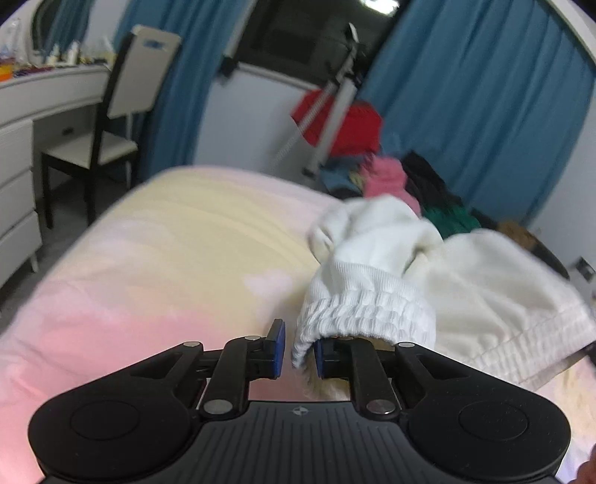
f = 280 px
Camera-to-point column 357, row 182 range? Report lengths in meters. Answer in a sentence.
In camera coordinates, point column 357, row 182 has a depth of 1.41 meters.
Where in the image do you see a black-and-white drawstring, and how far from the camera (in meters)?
This image doesn't seem to have a black-and-white drawstring in it.
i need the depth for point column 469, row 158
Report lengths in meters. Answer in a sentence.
Point column 469, row 158 is at a depth of 1.50 meters.
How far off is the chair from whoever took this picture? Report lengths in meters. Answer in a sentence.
From the viewpoint of this photo, the chair is 0.89 meters away.
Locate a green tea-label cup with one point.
No green tea-label cup in view, so I can't say.
